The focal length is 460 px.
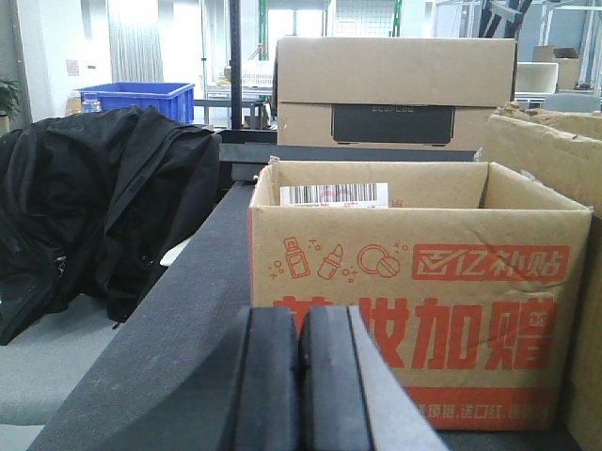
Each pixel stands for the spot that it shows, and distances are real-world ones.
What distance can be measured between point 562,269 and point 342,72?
747mm

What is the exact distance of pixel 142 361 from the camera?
14.83 inches

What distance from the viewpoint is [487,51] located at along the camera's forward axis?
94.6 centimetres

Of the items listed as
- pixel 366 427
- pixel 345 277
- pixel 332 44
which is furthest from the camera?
pixel 332 44

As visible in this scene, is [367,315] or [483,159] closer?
[367,315]

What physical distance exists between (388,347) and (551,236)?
11.9 cm

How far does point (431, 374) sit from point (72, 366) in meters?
0.715

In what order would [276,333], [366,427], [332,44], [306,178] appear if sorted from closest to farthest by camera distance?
[366,427] < [276,333] < [306,178] < [332,44]

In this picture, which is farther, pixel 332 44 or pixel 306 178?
pixel 332 44

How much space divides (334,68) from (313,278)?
2.464 ft

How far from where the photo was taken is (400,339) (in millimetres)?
300

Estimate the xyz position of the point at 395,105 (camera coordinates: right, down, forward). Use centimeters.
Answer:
(21.9, -20.8, 97.7)

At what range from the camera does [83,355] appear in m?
0.848

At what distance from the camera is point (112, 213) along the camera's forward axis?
3.068 ft

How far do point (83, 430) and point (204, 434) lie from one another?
0.966 ft

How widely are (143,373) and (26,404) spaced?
516 millimetres

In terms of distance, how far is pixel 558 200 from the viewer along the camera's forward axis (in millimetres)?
302

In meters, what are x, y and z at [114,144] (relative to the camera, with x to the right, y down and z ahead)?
(-0.367, -0.126, 0.972)

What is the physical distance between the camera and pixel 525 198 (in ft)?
1.141

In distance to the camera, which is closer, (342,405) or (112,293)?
(342,405)

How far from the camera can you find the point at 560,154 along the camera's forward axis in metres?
0.329

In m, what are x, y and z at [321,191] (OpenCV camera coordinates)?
(0.028, -0.012, 0.426)

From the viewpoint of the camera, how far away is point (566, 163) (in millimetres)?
320
